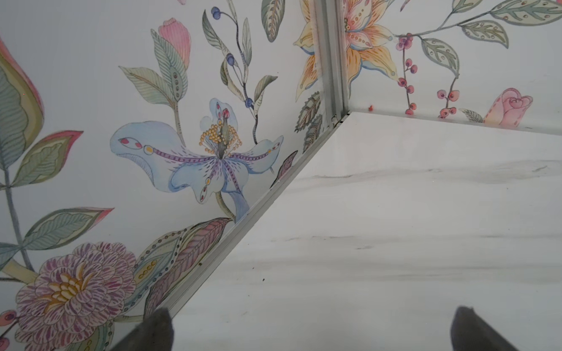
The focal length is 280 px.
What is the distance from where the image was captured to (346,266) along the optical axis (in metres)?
0.25

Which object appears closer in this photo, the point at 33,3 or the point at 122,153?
the point at 33,3

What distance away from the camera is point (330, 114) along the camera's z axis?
1.800ft

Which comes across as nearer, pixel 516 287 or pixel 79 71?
pixel 516 287

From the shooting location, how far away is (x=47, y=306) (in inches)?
10.34

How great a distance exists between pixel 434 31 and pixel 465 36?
0.04 meters

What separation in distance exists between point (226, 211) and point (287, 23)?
0.27 m

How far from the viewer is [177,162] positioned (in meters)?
0.33

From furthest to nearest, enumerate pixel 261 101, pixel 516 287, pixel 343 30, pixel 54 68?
pixel 343 30 → pixel 261 101 → pixel 54 68 → pixel 516 287

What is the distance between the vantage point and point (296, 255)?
0.28 metres

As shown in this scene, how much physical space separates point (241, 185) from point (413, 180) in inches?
9.04

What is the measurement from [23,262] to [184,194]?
0.454 feet

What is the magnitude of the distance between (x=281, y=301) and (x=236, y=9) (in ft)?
1.01

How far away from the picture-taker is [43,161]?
240 millimetres

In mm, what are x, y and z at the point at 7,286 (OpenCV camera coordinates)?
(-202, 77, 241)

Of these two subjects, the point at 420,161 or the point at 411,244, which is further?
the point at 420,161

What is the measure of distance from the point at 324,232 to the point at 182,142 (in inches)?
7.14

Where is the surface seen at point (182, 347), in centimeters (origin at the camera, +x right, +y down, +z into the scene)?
(-7.5, 12.5, 23.5)

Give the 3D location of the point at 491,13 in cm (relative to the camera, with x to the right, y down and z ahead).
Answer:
(28.4, -20.5, 34.3)

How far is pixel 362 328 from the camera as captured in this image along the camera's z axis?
21.0 centimetres

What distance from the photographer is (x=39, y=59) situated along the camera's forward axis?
22.4 centimetres

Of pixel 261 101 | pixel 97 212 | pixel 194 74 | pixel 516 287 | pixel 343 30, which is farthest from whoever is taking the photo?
pixel 343 30

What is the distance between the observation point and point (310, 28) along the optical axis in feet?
1.51
